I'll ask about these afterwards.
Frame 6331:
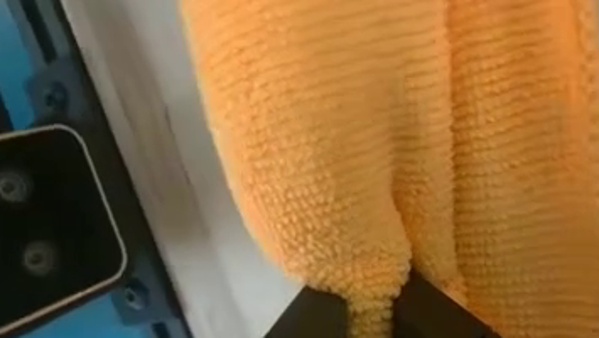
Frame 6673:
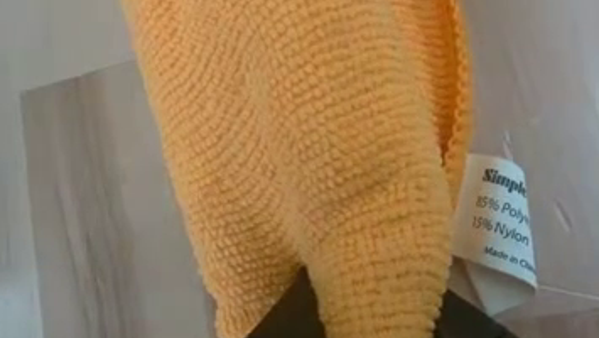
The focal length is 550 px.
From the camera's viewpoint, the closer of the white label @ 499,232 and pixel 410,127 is pixel 410,127.
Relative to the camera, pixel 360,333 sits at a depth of 7.8 centimetres.
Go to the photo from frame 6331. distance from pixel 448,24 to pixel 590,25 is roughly 2.1 centimetres
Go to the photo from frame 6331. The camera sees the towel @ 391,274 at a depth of 8.7 centimetres.
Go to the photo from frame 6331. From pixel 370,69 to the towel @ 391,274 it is 3.3 centimetres.
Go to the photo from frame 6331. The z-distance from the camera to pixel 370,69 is 8.6 centimetres.
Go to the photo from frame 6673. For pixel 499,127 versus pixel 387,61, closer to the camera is pixel 387,61.
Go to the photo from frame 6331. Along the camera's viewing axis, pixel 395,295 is 8.9 centimetres out.
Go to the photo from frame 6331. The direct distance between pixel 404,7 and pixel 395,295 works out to 4.6 centimetres.
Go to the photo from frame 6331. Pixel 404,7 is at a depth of 8.5 centimetres.
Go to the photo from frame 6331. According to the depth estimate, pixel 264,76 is 8.6 centimetres from the camera.
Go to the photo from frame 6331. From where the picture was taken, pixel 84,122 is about 12.4 centimetres away.
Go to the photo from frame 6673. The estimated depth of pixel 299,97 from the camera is 9.2 centimetres.
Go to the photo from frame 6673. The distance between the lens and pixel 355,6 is 9.5 centimetres.
